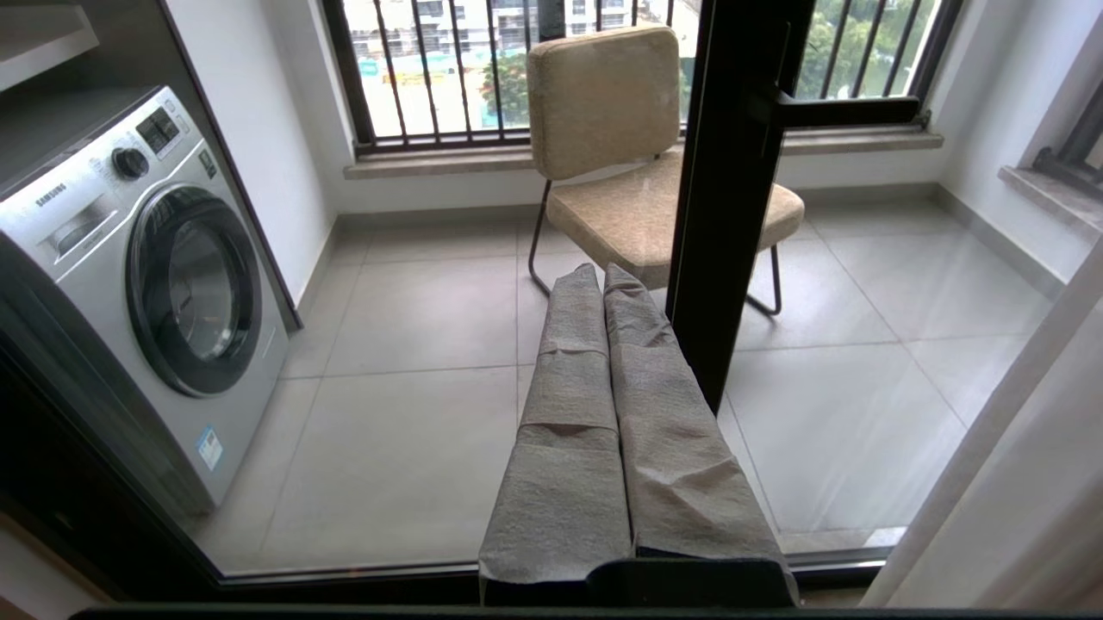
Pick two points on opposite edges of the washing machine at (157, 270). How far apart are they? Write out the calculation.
True size ≈ 88.4 cm
Endpoints: (45, 97), (257, 423)
Apparent size = √((257 − 45)² + (423 − 97)²) = 389 px
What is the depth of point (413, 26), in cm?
202.1
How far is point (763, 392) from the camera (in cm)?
162.6
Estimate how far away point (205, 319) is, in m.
1.346
